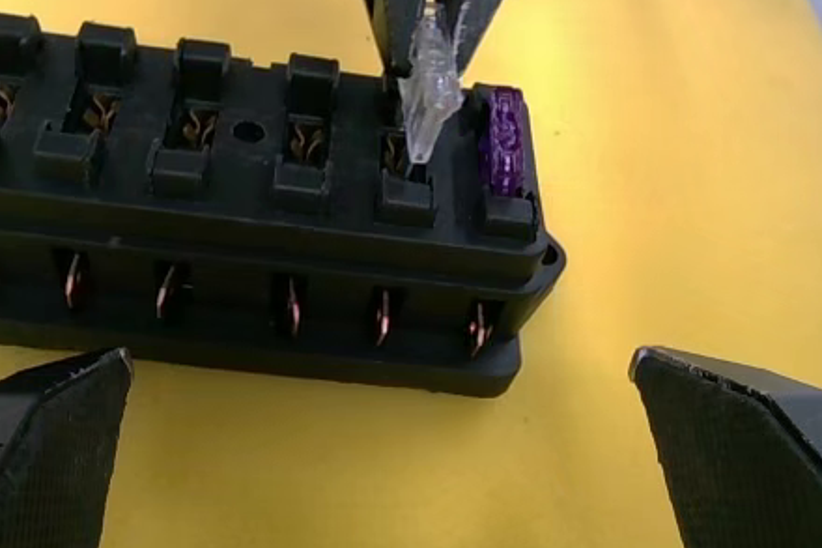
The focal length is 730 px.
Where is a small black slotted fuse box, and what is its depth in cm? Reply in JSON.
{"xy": [223, 225], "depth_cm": 10.3}
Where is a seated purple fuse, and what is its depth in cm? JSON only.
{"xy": [505, 146], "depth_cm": 10.7}
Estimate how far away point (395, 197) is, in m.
0.101
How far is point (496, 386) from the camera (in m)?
0.117
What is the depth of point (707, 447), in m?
0.083
